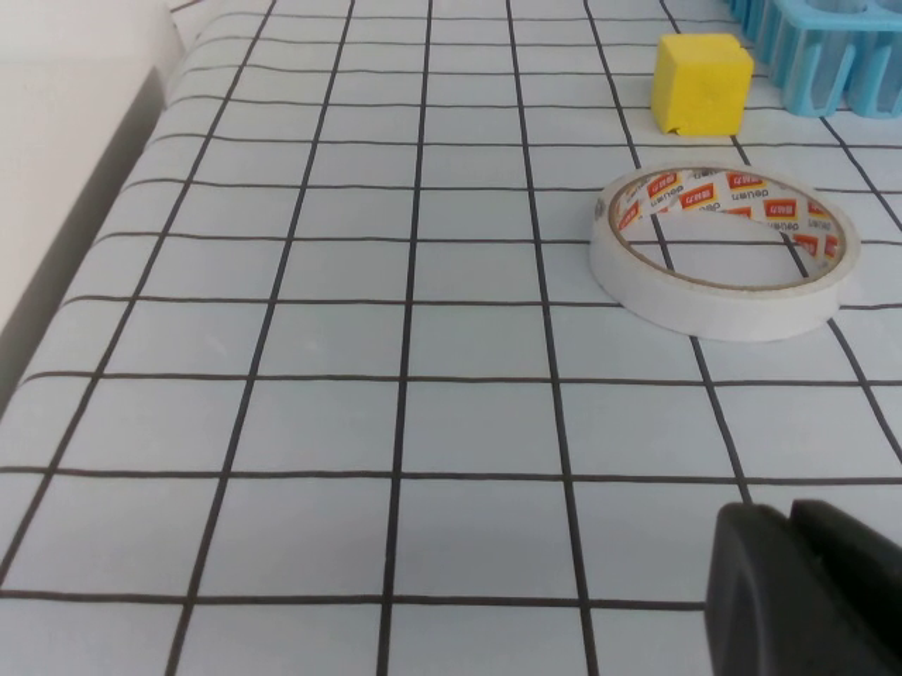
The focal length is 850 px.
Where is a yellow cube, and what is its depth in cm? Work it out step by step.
Pixel: (702, 71)
Edges: (702, 35), (702, 134)
Size in pixels = 134 − 35 = 99 px
Physical size ≈ 4.7 cm
Distance = focal length × physical size / size in pixels = 850 × 4.7 / 99 = 40.4 cm
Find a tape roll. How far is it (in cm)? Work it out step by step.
Pixel: (684, 303)
Edges: (593, 233), (851, 269)
Size in pixels = √((851 − 593)² + (269 − 233)²) = 260 px
Physical size ≈ 9.0 cm
Distance = focal length × physical size / size in pixels = 850 × 9.0 / 260 = 29.4 cm
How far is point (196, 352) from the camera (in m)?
0.29
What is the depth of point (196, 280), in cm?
32.4
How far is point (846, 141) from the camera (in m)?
0.42
